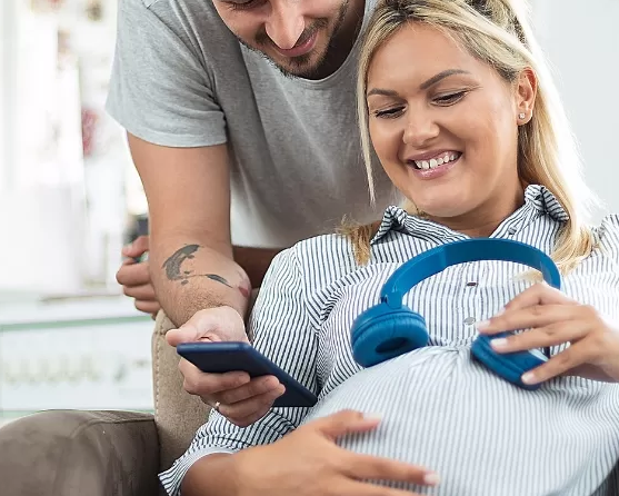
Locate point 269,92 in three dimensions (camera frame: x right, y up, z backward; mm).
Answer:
(-56, 220, -1620)

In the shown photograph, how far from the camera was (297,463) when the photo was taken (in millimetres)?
995

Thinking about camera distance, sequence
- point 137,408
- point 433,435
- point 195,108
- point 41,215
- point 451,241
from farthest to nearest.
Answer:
point 41,215 > point 137,408 > point 195,108 > point 451,241 > point 433,435

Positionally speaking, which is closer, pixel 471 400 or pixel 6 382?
pixel 471 400

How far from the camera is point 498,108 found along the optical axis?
128cm

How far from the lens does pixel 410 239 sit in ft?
4.28

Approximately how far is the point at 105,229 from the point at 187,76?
1.80 meters

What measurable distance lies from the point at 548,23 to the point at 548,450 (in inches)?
63.4

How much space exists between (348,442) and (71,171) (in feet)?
8.55

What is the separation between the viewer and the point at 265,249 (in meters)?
1.69

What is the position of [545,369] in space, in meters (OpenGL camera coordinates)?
(0.21, -0.11, -1.01)

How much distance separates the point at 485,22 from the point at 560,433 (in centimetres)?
51

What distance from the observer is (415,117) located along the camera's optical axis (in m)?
1.25

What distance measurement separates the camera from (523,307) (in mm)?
1016

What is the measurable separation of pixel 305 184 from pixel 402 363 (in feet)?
2.16

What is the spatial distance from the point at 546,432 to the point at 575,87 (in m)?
1.51

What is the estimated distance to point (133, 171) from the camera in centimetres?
328

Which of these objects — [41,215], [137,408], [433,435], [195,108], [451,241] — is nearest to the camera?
[433,435]

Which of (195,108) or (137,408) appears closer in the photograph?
(195,108)

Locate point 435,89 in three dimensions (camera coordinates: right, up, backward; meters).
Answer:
(0.14, 0.18, -1.26)

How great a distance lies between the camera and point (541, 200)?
131cm

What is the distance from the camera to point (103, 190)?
336cm

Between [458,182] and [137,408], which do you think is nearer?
[458,182]
